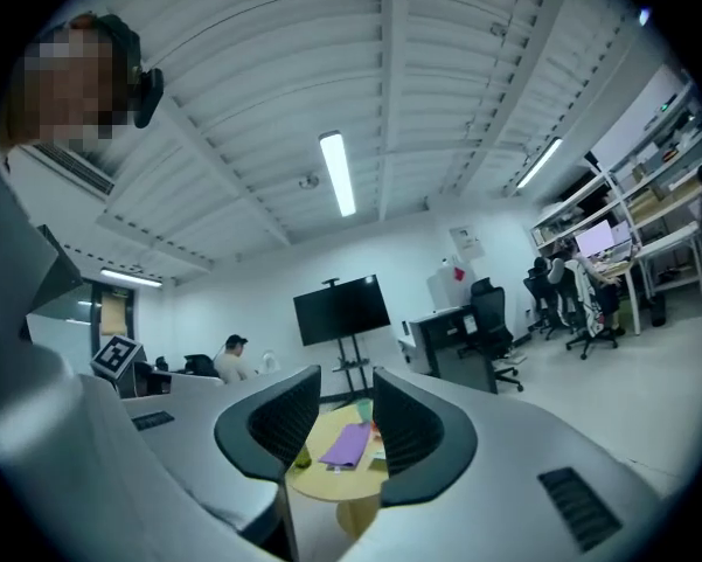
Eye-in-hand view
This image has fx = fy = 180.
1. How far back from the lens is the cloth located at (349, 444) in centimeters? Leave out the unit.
67
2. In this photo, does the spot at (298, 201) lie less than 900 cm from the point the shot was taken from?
yes
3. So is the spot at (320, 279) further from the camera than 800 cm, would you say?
no
